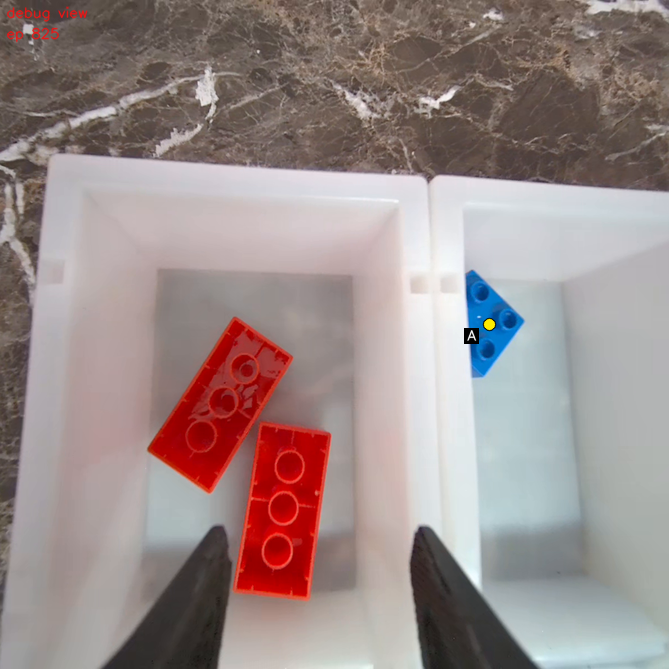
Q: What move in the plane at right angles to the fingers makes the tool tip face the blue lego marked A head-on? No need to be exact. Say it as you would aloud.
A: Right seven centimetres; up two centimetres
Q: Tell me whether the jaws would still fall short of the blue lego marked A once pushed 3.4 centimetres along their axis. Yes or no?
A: Yes
